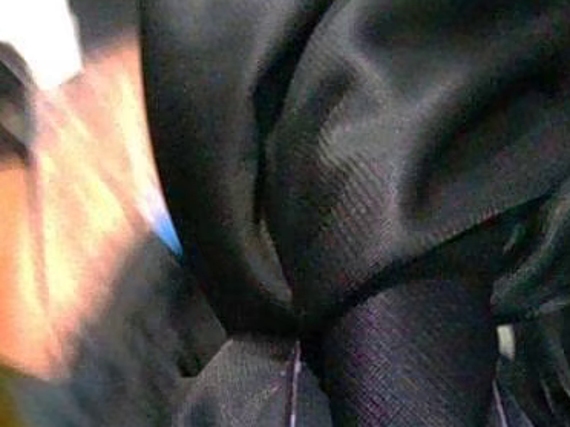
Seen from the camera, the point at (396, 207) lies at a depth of 3 inches.
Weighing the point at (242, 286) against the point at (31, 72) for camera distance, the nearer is the point at (242, 286).
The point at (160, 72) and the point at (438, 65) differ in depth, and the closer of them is the point at (438, 65).
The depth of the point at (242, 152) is 4 inches.
